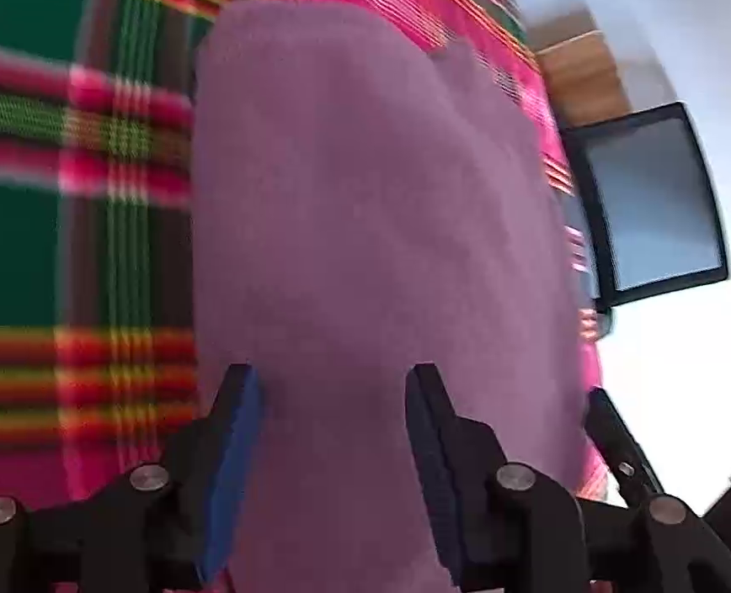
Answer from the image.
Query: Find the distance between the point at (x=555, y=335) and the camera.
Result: About 24.3 cm
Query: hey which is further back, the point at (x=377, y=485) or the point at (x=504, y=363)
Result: The point at (x=504, y=363)
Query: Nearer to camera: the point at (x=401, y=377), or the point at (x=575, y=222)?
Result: The point at (x=401, y=377)
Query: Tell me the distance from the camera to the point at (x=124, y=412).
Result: About 12.2 cm
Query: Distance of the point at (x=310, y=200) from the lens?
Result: About 13.8 cm
